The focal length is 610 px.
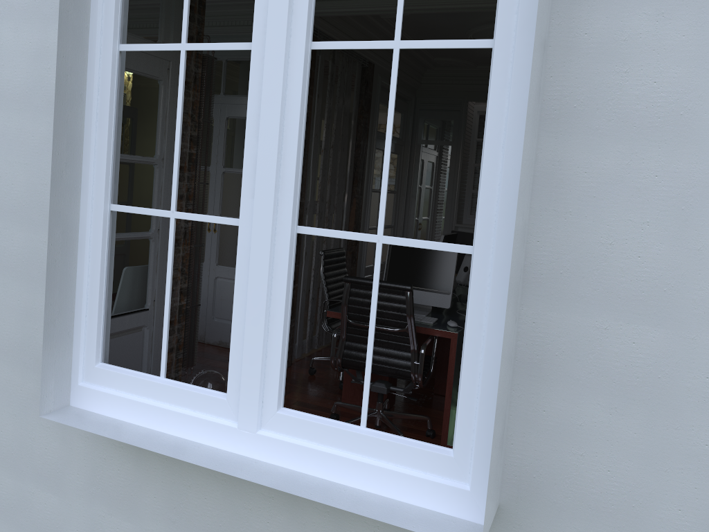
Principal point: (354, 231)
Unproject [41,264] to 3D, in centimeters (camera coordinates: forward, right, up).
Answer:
(241, -123, -13)

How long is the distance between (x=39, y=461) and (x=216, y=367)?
2517 millimetres

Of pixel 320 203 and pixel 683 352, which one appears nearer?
pixel 683 352

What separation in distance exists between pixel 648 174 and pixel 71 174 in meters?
1.79

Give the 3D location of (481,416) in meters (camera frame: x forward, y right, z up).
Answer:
(1.62, 0.34, -0.49)

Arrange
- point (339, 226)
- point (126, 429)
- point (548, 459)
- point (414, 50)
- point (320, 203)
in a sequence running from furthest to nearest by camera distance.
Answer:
point (414, 50)
point (339, 226)
point (320, 203)
point (126, 429)
point (548, 459)

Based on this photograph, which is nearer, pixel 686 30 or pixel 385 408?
pixel 686 30

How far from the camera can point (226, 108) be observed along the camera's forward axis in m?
5.44

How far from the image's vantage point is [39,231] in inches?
94.8

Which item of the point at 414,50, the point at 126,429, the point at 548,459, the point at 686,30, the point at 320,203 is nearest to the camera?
the point at 686,30

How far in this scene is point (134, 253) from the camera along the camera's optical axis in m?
3.49

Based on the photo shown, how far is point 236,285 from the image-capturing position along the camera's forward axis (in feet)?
6.29

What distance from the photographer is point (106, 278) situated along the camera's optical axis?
7.08 feet

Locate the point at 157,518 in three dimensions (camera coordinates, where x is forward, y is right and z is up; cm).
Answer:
(223, -72, -104)

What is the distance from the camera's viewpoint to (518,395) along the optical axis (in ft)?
5.62

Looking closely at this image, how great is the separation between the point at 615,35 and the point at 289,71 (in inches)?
35.4

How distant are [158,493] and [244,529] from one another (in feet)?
1.21

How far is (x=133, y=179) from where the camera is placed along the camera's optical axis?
3.42m

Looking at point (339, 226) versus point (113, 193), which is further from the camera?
point (339, 226)

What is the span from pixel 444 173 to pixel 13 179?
23.6 feet

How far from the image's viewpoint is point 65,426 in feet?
7.84

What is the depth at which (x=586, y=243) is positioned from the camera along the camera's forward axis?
1630 mm

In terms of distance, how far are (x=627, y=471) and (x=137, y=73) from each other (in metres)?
2.98
